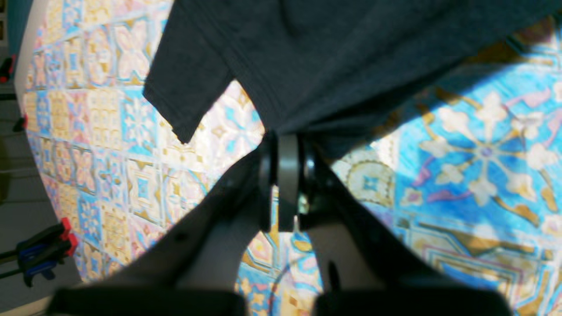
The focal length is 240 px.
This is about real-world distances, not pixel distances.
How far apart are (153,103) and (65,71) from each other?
288 millimetres

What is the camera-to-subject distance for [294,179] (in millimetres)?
90

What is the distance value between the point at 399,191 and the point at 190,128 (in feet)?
0.700

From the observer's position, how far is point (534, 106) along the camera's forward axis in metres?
0.119

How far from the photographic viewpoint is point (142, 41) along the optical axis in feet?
0.948

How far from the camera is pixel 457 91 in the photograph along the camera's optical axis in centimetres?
13.6

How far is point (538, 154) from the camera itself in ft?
0.395

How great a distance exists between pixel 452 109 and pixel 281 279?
0.622 feet

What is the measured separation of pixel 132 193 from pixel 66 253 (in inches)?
12.32

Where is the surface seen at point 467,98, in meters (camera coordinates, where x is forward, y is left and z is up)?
(0.134, -0.103, 0.035)

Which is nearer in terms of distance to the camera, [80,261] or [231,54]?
[231,54]

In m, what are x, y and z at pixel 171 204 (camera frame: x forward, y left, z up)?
(0.296, 0.142, -0.056)

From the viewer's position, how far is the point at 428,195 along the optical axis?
0.149 metres

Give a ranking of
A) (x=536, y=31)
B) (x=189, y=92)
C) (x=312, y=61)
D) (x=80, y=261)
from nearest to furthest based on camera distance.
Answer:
(x=536, y=31) < (x=312, y=61) < (x=189, y=92) < (x=80, y=261)

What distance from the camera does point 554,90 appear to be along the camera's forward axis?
115 mm

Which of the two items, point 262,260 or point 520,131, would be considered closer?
point 520,131

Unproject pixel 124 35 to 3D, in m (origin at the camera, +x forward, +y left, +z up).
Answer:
(0.307, 0.209, 0.163)

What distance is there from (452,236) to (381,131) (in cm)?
7.7

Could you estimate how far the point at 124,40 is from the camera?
308 millimetres

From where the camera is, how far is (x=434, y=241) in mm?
150

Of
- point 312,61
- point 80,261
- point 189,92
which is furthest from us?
point 80,261

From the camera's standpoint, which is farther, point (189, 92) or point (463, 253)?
point (189, 92)

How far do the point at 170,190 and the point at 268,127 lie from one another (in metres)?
0.169
